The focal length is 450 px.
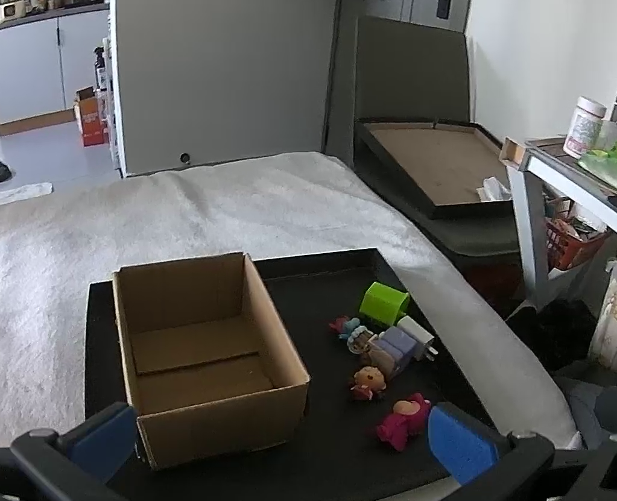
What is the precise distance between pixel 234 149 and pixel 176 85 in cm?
39.1

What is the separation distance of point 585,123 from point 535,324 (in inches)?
18.22

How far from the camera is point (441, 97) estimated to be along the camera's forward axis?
44.68 inches

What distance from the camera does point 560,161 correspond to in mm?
532

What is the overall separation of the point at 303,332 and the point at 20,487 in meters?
0.471

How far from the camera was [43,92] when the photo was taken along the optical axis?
230.1cm

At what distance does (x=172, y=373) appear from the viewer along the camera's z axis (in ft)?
1.457

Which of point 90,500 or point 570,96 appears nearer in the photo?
point 90,500

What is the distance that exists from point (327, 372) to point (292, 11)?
5.295ft

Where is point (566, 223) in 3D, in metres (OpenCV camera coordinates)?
(0.519, -0.065, 0.797)

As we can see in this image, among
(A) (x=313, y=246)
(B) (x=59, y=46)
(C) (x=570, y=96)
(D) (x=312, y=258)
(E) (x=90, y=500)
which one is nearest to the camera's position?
(E) (x=90, y=500)

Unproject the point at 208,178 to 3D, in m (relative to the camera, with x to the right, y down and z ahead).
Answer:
(-0.197, -0.145, 0.871)

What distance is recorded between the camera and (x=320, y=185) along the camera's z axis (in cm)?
86.6

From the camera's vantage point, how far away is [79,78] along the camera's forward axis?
2.369 meters

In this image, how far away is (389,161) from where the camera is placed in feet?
3.053

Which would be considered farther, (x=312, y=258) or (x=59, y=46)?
(x=59, y=46)

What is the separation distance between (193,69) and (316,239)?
48.27 inches

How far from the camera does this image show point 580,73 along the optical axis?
83.8 cm

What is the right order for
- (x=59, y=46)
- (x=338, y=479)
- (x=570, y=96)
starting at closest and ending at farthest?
(x=338, y=479) → (x=570, y=96) → (x=59, y=46)

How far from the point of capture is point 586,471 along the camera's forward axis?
68mm

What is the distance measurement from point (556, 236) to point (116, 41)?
5.036 feet

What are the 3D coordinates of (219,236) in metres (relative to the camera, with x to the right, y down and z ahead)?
(-0.143, -0.024, 0.712)

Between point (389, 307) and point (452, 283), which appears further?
point (452, 283)
